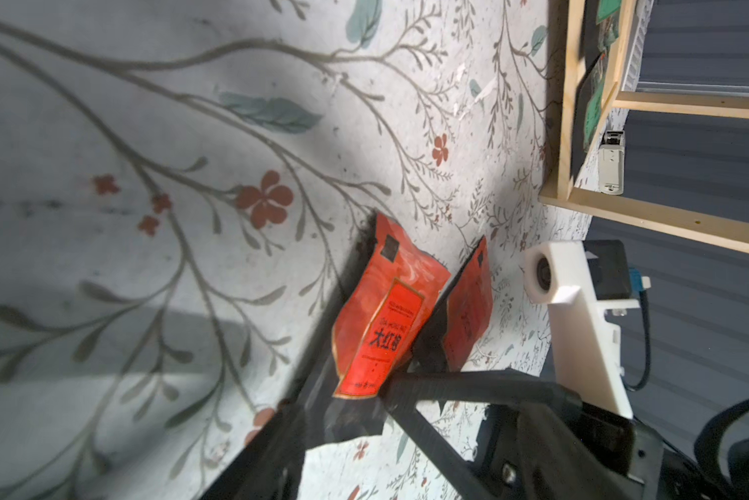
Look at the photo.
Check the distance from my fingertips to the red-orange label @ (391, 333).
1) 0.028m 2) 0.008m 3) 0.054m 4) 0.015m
3
